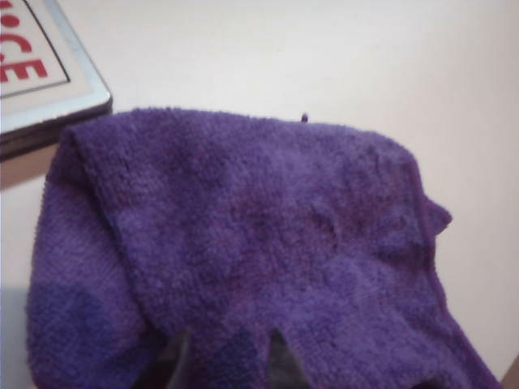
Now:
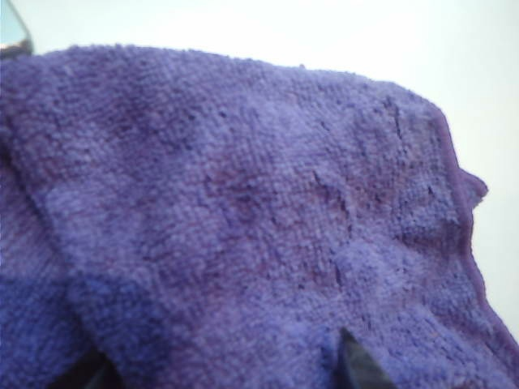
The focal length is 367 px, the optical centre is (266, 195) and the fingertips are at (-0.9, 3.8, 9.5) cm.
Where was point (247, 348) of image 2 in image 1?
[260, 330]
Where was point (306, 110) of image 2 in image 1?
[307, 156]
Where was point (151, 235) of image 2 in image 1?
[192, 247]
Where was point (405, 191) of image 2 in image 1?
[381, 219]
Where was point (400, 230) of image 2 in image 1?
[377, 248]
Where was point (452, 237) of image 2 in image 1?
[418, 256]
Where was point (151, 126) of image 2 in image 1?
[192, 169]
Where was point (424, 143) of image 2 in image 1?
[398, 181]
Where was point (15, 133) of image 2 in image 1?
[99, 174]
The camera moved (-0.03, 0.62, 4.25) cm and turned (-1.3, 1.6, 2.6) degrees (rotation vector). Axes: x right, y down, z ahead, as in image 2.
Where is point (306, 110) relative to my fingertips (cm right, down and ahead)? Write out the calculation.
Same point in image 1: (307, 156)
Lens distortion: small
Without the rotation = (307, 156) rotated by (1.3, -1.6, -2.6) degrees = (295, 146)
Disparity in y = 146 − 110 = 36 px
Pixels from centre = 146 − 195 = -49 px
Depth = (focal length × move down − pixels from centre × move ahead) / disparity = (367 × 0.62 − (-49) × 4.25) / 36 = (227.54 − (-208.25)) / 36 = 435.79 / 36 = 12.1 cm
Right of the camera = (x − centre x) × depth / focal length = (306 − 266) × 12.1 / 367 = 1.3 cm
Down from the camera = (y − centre y) × depth / focal length = (110 − 195) × 12.1 / 367 = -2.8 cm
Offset = (right, down, depth) − fingertips = (1.3, -2.8, 12.1) − (-0.9, 3.8, 9.5) = (2.2, -6.6, 2.6) cm
Would the fingertips close on that exact spot? no
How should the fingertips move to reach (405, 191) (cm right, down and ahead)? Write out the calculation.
Same point in image 1: (381, 219)
Lens distortion: small
Without the rotation = (381, 219) rotated by (1.3, -1.6, -2.6) degrees = (370, 206)
Disparity in x = 370 − 405 = -35 px
Pixels from centre = 370 − 266 = 104 px
Depth = (focal length × move right − pixels from centre × move ahead) / disparity = (367 × (-0.03) − 104 × 4.25) / (-35) = (-11.01 − 442) / (-35) = -453.01 / (-35) = 12.9 cm
Right of the camera = (x − centre x) × depth / focal length = (405 − 266) × 12.9 / 367 = 4.9 cm
Down from the camera = (y − centre y) × depth / focal length = (191 − 195) × 12.9 / 367 = -0.1 cm
Offset = (right, down, depth) − fingertips = (4.9, -0.1, 12.9) − (-0.9, 3.8, 9.5) = (5.8, -3.9, 3.4) cm
Would the fingertips close on that exact spot? no
